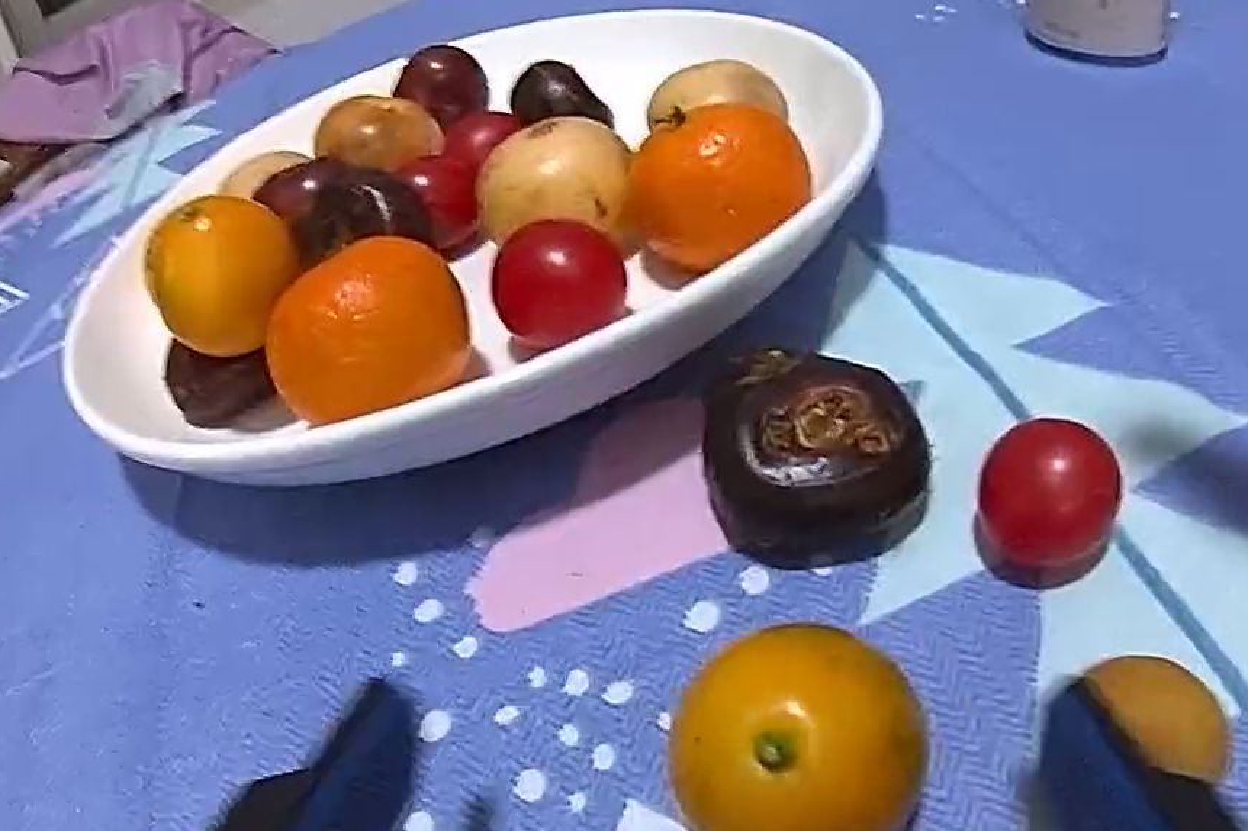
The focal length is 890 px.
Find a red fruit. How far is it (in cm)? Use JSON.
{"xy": [1048, 492], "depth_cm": 14.8}
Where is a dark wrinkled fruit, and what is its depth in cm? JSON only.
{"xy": [816, 456], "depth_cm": 16.2}
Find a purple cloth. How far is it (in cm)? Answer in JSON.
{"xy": [116, 61], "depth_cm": 80.8}
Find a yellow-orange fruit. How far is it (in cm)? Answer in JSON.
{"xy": [798, 750], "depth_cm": 10.8}
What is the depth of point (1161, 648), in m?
0.144
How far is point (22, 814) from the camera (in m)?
0.144
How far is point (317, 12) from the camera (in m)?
1.130
